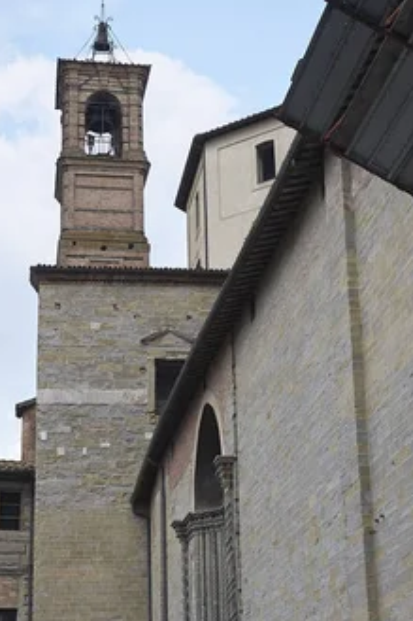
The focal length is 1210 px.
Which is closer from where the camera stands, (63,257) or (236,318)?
(236,318)

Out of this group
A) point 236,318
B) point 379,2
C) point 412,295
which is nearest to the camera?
point 379,2

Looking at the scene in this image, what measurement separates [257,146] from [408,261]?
19.3 m

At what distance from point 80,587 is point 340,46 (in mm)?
18846

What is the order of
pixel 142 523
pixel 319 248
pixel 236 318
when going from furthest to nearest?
pixel 142 523 → pixel 236 318 → pixel 319 248

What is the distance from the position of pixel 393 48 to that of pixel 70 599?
19.2m

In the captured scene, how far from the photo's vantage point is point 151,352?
94.1 ft

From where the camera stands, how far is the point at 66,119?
3252cm

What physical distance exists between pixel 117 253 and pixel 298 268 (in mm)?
16022

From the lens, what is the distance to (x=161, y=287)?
96.6 ft

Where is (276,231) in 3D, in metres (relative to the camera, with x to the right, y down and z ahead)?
(0.92, -1.04, 16.20)

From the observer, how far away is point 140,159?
105 ft

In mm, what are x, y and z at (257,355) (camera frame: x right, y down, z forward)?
(746, 664, 17790)

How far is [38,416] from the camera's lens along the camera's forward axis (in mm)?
27705

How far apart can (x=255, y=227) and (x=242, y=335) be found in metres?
3.27

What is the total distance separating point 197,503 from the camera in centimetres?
2178

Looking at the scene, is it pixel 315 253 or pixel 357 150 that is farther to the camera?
pixel 315 253

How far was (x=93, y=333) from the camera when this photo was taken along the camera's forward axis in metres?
28.8

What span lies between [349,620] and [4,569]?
50.5 feet

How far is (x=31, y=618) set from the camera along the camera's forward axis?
85.9 feet

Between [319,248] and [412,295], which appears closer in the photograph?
[412,295]

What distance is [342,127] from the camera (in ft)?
34.0

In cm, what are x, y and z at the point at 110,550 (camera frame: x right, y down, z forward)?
(-216, 536, 2689)
